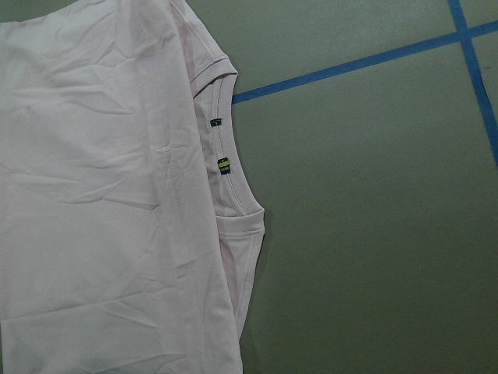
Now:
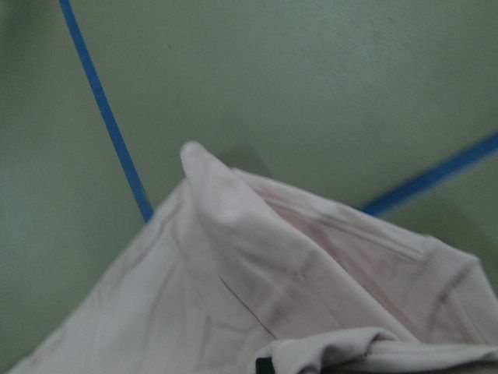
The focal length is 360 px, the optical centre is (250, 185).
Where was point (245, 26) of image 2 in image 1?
out of view
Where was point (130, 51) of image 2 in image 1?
out of view
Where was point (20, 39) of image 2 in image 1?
out of view
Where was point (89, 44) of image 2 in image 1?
out of view
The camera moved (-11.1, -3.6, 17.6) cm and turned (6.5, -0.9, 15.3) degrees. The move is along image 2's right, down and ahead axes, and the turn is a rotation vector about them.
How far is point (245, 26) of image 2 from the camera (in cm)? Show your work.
Same point in image 1: out of view, so can't triangulate
Estimated depth ≈ 27.6 cm
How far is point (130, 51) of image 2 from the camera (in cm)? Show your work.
Same point in image 1: out of view, so can't triangulate
Estimated depth ≈ 30.7 cm
